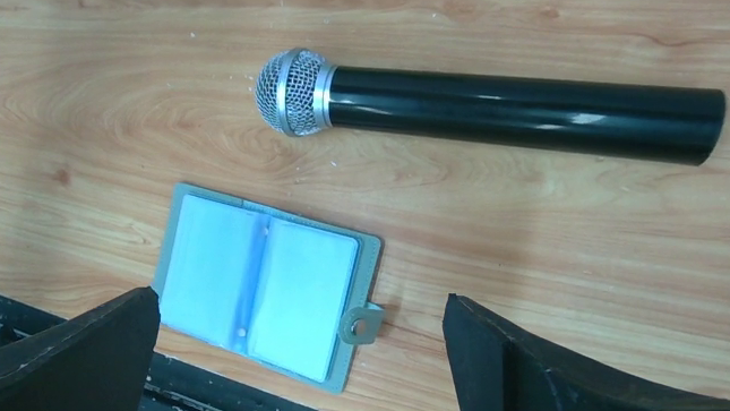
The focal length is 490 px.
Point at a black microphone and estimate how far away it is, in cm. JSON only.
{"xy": [641, 121], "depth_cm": 22.2}
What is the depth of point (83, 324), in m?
0.113
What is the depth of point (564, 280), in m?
0.265
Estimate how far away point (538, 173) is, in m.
0.269
